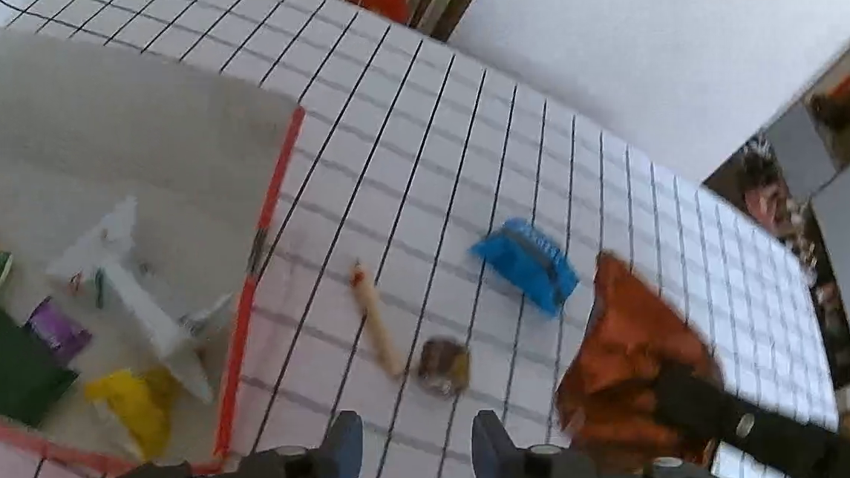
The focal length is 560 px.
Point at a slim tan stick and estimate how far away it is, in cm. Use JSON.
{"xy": [363, 288], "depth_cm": 37.4}
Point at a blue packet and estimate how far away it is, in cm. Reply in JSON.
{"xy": [524, 254], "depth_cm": 40.8}
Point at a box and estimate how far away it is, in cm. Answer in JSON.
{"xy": [8, 137], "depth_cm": 30.5}
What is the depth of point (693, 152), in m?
1.315
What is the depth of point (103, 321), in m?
0.296
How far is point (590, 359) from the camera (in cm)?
18.4
